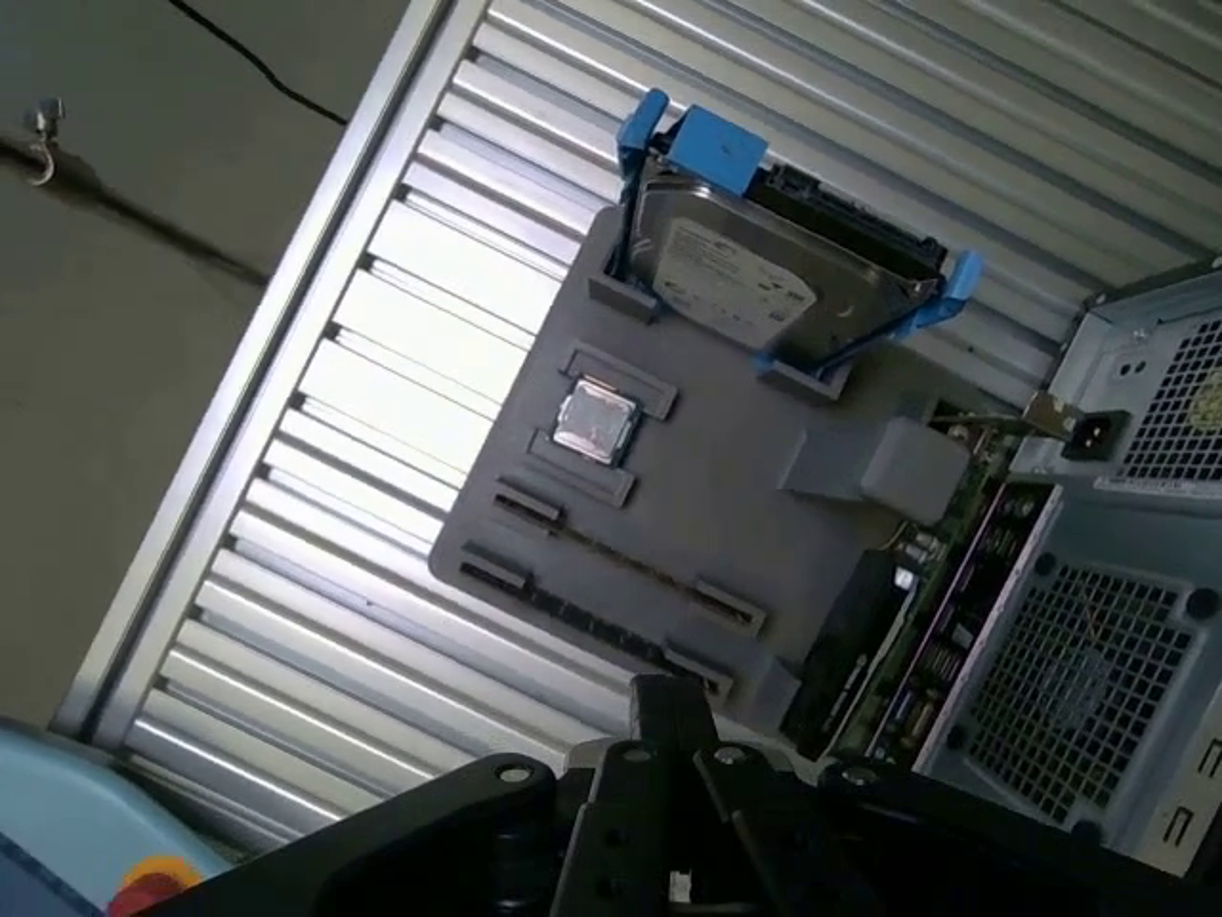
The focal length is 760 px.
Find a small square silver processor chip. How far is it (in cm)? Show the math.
Location: (596, 419)
Edges: (563, 406), (629, 436)
Apparent span = √((629 - 563)² + (436 - 406)²) = 72 px
Actual span ≈ 3.5 cm
Distance from the camera = focal length · actual span / apparent span = 760 · 3.5 / 72 = 36.9 cm
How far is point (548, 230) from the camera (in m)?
0.381
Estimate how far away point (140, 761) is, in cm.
38.0
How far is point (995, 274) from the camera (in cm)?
38.7
